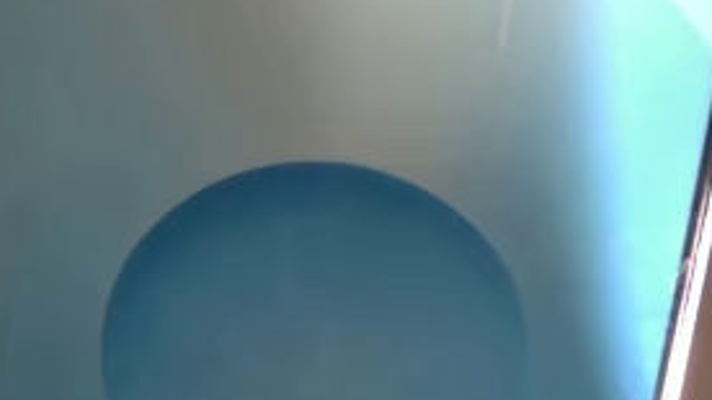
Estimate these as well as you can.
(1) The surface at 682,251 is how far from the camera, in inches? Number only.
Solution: 3.1
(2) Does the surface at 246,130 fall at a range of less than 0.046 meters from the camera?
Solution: No.
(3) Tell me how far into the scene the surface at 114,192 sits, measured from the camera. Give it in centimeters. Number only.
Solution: 7.8
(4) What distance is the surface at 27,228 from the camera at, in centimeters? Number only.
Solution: 7.9
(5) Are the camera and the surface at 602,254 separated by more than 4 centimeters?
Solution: Yes.
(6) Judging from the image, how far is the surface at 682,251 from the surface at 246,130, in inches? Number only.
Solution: 1.7
